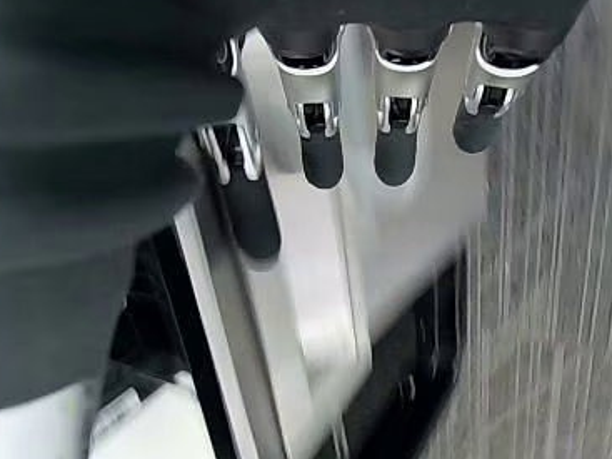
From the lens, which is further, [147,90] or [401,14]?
[401,14]

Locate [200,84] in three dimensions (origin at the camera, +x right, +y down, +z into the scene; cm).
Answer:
(-1.2, -1.7, 6.5)

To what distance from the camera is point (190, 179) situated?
0.072m

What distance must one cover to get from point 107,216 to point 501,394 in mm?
958

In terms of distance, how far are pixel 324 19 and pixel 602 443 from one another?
3.198 ft

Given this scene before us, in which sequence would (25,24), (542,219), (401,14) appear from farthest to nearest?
(542,219), (401,14), (25,24)

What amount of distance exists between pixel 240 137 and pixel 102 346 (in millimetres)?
57

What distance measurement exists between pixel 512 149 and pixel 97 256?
72.0 cm

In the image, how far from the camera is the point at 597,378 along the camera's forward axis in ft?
2.575

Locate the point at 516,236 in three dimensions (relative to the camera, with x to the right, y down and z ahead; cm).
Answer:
(31.2, 1.1, 75.8)

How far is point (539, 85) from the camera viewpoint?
2.143 feet

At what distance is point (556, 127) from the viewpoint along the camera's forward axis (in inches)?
26.13

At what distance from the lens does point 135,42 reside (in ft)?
0.193

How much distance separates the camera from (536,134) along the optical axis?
26.86 inches

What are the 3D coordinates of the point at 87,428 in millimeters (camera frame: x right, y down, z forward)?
(-31, 28, 76)

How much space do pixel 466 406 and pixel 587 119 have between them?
22.31 inches

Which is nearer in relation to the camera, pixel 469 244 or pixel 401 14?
pixel 401 14

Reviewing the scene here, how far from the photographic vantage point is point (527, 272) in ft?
2.538

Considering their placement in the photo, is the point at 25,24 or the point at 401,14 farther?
the point at 401,14

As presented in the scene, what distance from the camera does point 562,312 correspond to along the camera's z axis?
770mm

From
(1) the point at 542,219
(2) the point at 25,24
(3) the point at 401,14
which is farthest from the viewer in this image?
(1) the point at 542,219

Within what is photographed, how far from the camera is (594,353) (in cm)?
77.0
